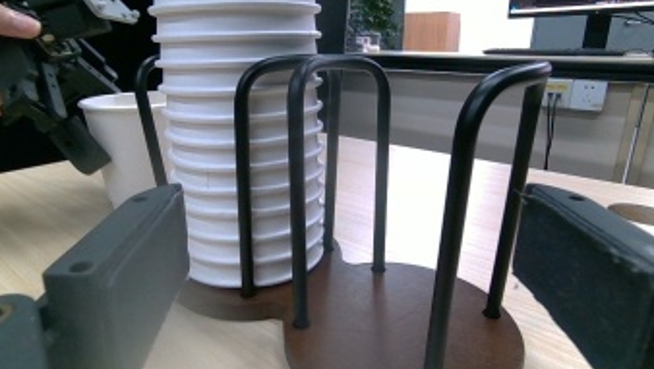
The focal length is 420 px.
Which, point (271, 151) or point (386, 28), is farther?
point (386, 28)

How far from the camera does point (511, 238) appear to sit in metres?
0.187

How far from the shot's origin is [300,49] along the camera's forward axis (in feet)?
0.655

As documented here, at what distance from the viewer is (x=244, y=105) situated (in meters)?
0.183

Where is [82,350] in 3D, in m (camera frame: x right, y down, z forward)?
(-0.038, 0.026, 0.064)

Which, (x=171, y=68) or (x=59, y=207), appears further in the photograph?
(x=59, y=207)

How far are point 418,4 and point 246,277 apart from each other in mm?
4765

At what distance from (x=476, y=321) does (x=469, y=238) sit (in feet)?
0.396

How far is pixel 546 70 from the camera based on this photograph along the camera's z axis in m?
0.133

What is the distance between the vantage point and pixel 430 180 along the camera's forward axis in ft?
1.412

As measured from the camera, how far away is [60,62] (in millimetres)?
326

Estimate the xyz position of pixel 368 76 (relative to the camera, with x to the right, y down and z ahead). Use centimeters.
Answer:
(16.7, -43.9, 170.4)

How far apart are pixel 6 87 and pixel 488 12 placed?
14.390ft

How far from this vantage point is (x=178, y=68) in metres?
0.191

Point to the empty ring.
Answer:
[399,325]

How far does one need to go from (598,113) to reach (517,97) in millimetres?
236

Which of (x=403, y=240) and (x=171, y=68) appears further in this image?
(x=403, y=240)

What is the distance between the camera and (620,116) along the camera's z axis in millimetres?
1270
